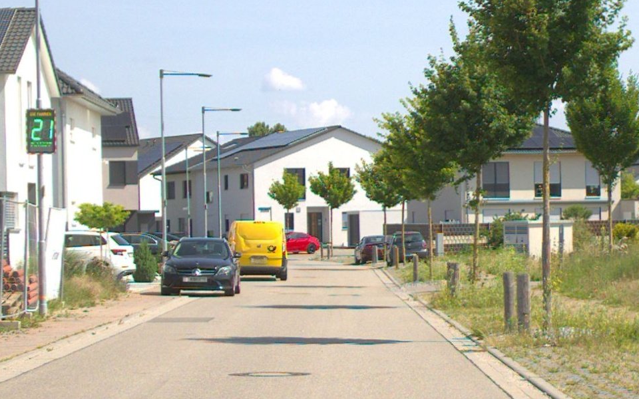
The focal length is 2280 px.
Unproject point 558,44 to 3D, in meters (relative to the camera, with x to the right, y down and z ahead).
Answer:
(3.16, -2.03, 30.03)

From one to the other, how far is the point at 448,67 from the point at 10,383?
25.3 metres

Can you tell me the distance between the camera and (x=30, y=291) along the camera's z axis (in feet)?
125

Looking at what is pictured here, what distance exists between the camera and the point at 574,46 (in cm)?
3026

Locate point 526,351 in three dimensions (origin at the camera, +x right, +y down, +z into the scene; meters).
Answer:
(2.46, 1.80, 27.08)

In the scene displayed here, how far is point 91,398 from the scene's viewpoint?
65.3 feet

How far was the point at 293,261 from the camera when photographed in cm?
7545

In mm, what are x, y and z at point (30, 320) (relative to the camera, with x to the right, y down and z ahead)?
(-4364, 1819, 34555)

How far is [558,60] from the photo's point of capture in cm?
3051

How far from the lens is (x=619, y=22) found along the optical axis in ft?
99.3

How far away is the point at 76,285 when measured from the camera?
44.1m

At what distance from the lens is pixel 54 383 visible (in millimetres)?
21769

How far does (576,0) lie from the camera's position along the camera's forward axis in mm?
30554
